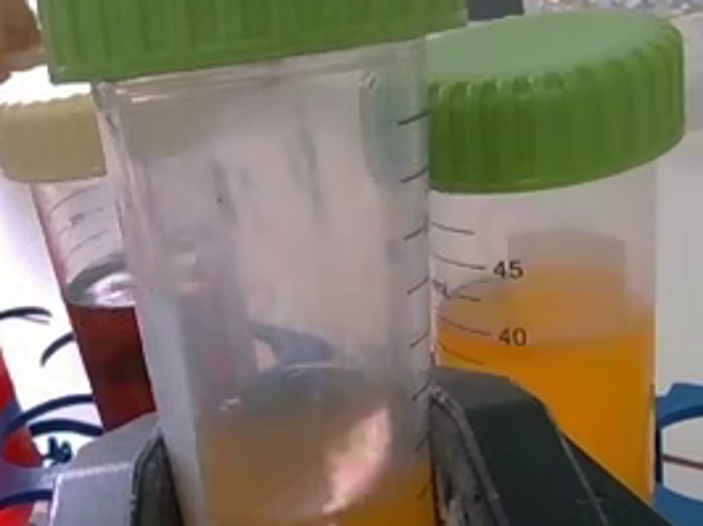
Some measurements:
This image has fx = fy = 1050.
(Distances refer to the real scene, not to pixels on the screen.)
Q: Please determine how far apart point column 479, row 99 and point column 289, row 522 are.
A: The distance is about 48 millimeters.
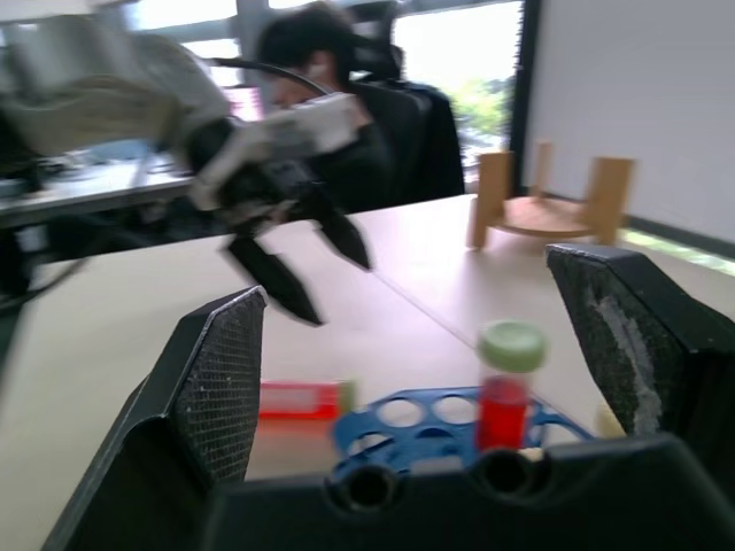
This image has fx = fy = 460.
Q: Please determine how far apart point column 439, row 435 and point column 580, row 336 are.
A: The distance is about 202 millimeters.
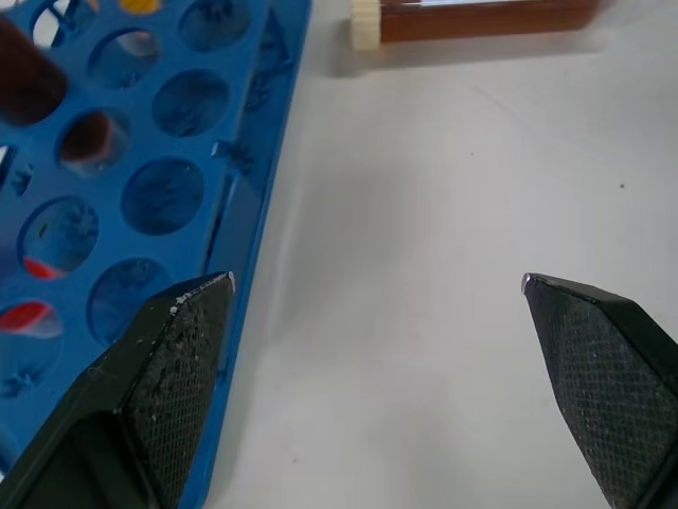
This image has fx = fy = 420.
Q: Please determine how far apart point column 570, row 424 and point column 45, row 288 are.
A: The distance is about 148 millimeters.
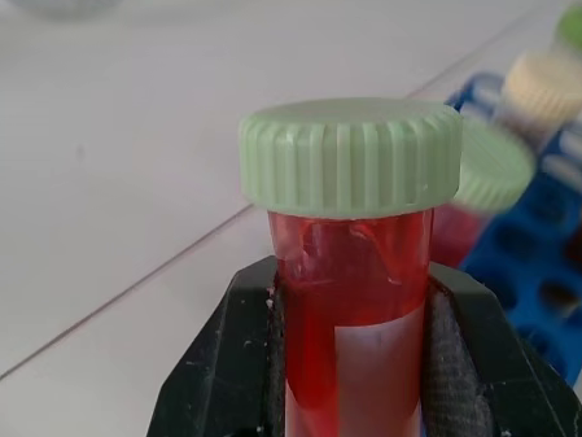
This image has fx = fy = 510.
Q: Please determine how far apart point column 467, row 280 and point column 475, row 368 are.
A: The distance is about 22 millimeters.
